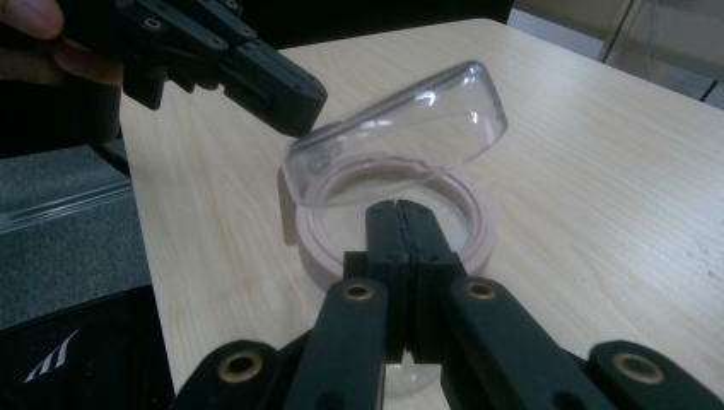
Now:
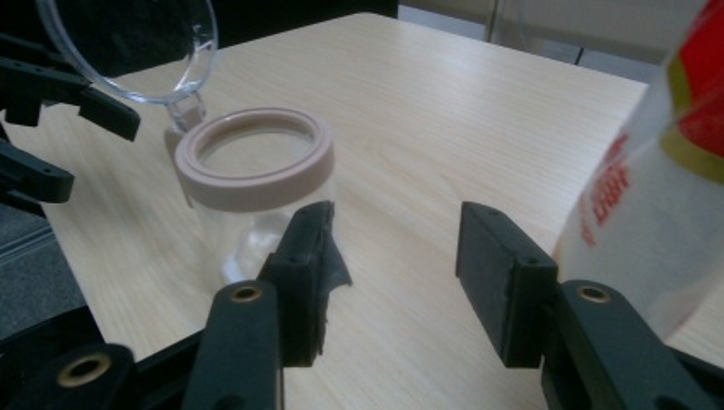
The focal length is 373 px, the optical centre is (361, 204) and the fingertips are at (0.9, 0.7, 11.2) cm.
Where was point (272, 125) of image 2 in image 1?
[410, 180]
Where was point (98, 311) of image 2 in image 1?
[171, 349]
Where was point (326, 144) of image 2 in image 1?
[490, 237]
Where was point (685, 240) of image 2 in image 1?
out of view
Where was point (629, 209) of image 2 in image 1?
out of view
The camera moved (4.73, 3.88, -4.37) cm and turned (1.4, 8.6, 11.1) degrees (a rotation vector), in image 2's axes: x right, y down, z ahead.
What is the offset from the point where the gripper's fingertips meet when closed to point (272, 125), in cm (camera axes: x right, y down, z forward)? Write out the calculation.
Match in image 1: (410, 180)
Lens distortion: small
Corrected for the turn = (410, 180) rotated by (-1.4, -8.6, -11.1) degrees = (349, 186)
Disparity in x = 349 - 272 = 77 px
Pixels from centre = 349 - 361 = -12 px
Depth = (focal length × move right - pixels from centre × move ahead) / disparity = (373 × 4.73 - (-12) × (-4.37)) / 77 = (1764.29 - 52.44) / 77 = 1711.85 / 77 = 22.2 cm
Right of the camera = (x - centre x) × depth / focal length = (272 - 361) × 22.2 / 373 = -5.3 cm
Down from the camera = (y - centre y) × depth / focal length = (125 - 204) × 22.2 / 373 = -4.7 cm
From the fingertips = (right, down, depth) - fingertips = (-5.3, -4.7, 22.2) - (0.9, 0.7, 11.2) = (-6.2, -5.4, 11.0) cm
Between the fingers? no
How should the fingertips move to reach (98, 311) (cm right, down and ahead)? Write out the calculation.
Match in image 1: (171, 349)
Lens distortion: small
Corrected for the turn = (171, 349) rotated by (-1.4, -8.6, -11.1) degrees = (129, 416)
Disparity in y = 416 - 311 = 105 px
Pixels from centre = 416 - 204 = 212 px
Depth = (focal length × move down - pixels from centre × move ahead) / disparity = (373 × 3.88 - 212 × (-4.37)) / 105 = (1447.24 - (-926.44)) / 105 = 2373.68 / 105 = 22.6 cm
Right of the camera ≈ -16.1 cm
Down from the camera ≈ 6.6 cm
From the fingertips = (right, down, depth) - fingertips = (-16.1, 6.6, 22.6) - (0.9, 0.7, 11.2) = (-17.0, 5.9, 11.4) cm
Between the fingers? no
